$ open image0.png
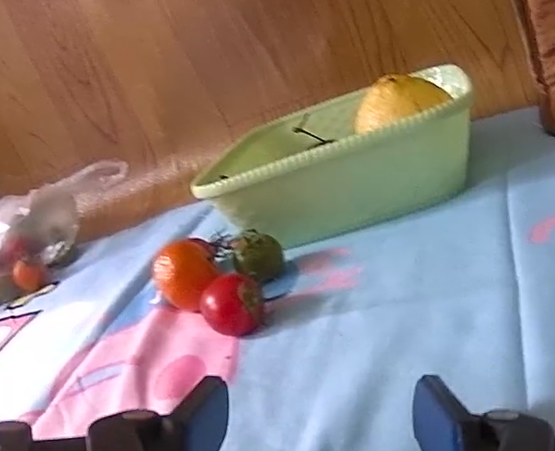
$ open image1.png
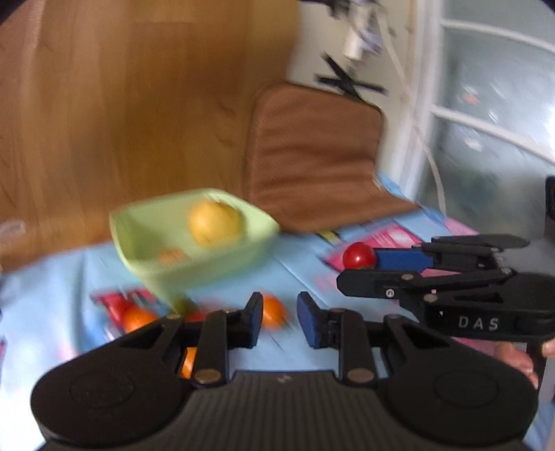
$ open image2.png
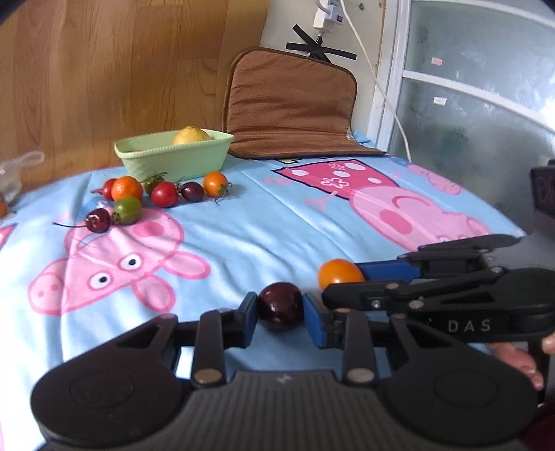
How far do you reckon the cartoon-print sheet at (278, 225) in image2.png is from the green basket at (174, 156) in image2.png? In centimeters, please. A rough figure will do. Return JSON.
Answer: {"value_cm": 17}
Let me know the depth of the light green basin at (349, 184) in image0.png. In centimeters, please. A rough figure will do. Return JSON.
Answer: {"value_cm": 32}
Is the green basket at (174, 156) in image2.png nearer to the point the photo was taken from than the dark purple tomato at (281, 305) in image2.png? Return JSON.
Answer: {"value": false}
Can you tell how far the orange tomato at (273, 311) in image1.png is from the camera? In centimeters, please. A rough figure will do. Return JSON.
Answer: {"value_cm": 21}
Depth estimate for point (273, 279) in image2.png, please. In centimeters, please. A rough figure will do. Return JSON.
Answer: {"value_cm": 19}
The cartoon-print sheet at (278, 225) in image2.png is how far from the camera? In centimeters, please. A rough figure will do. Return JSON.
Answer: {"value_cm": 25}
